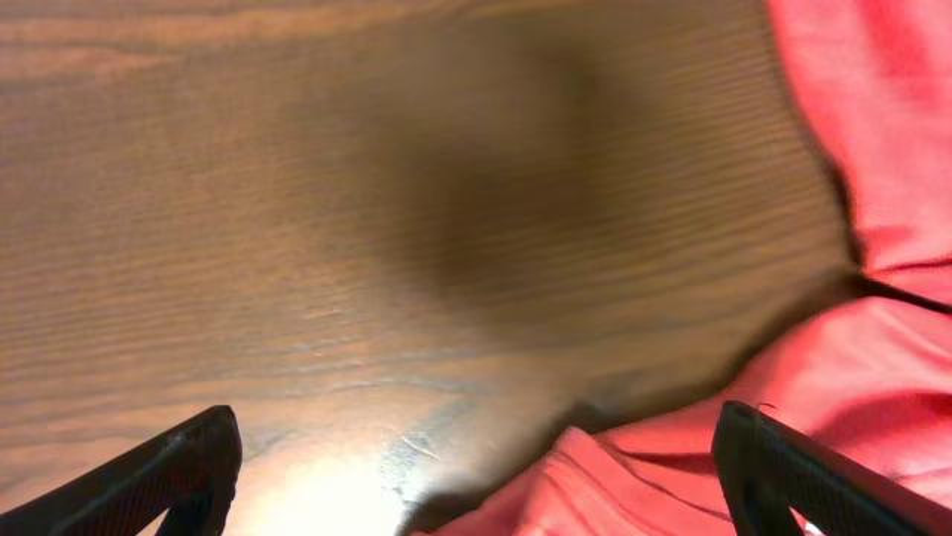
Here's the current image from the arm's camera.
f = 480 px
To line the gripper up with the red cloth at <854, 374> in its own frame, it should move 7 inches right and 2 inches down.
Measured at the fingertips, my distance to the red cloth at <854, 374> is 8 inches.
